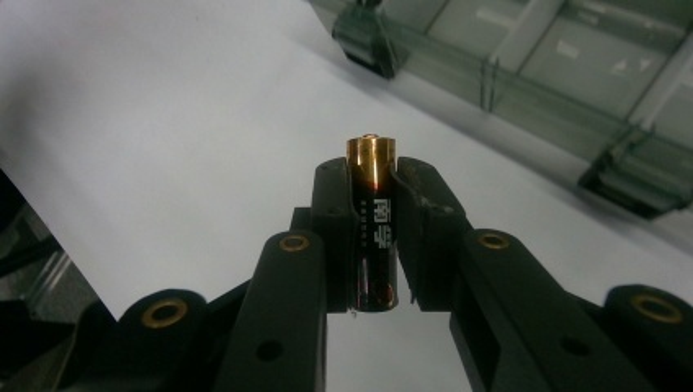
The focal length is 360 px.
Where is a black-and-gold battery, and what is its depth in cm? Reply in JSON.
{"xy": [368, 149], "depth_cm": 9.6}
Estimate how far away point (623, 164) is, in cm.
10.9
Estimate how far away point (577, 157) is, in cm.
13.9
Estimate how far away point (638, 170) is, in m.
0.107
